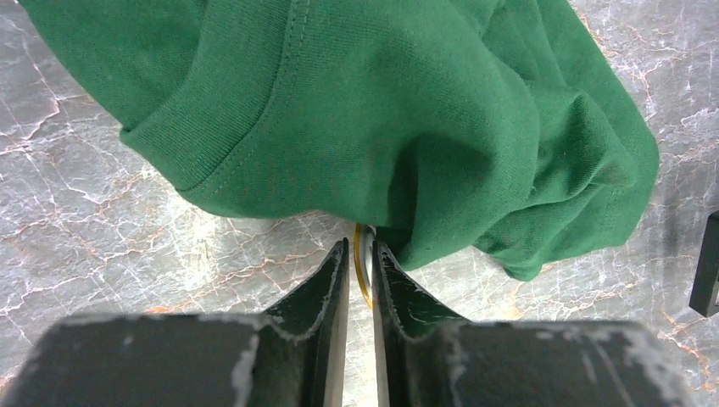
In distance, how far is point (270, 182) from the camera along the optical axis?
12.3cm

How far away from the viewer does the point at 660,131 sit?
0.211 metres

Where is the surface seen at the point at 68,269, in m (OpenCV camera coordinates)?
(-0.125, 0.027, 0.153)

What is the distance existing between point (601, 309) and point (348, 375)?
0.551 feet

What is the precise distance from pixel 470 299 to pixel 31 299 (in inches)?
8.16

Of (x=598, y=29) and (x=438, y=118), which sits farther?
(x=598, y=29)

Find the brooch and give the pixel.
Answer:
(364, 254)

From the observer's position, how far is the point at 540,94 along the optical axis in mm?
140

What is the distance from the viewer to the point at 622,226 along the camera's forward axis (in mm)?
200

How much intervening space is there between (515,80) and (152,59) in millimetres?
121

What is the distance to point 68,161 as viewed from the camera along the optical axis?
143 mm

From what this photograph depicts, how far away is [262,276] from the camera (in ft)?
0.572

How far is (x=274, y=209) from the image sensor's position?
5.16 inches

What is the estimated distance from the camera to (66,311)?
157 millimetres

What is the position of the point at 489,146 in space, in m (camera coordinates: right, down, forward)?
(0.038, -0.018, 0.113)

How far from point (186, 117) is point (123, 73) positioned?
0.032 metres

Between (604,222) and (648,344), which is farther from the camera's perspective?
(604,222)

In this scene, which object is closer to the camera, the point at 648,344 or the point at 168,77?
the point at 648,344
